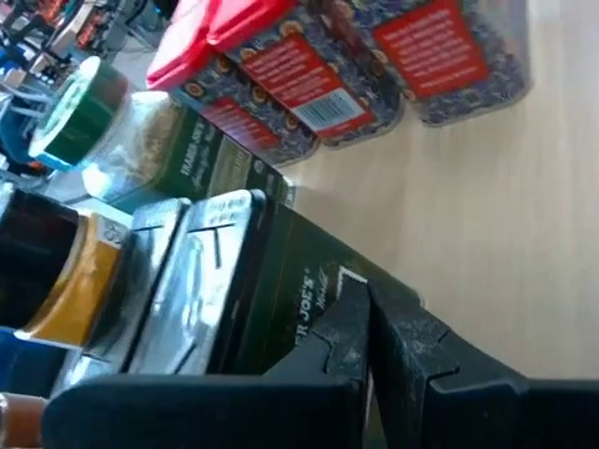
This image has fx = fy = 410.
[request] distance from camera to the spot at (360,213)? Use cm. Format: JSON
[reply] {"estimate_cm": 18.0}
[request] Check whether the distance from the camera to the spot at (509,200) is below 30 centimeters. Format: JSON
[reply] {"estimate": true}
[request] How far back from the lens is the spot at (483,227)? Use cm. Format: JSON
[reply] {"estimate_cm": 13.7}
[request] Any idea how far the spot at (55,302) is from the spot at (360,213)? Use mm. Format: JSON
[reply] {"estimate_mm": 118}
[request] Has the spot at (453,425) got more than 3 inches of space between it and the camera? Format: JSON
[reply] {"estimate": false}
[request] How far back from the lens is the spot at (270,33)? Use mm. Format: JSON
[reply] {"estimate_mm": 153}
